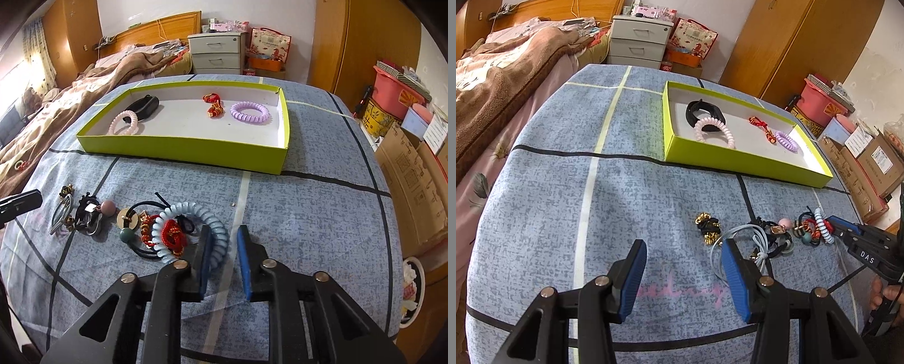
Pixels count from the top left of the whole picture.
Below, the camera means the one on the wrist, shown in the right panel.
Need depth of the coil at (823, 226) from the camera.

Approx. 18.4 centimeters

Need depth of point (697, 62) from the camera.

Approx. 138.9 centimeters

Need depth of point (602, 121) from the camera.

Approx. 21.1 centimeters

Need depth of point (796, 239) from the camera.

Approx. 18.4 centimeters

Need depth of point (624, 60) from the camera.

Approx. 110.4 centimeters

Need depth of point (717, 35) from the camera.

Approx. 123.2 centimeters

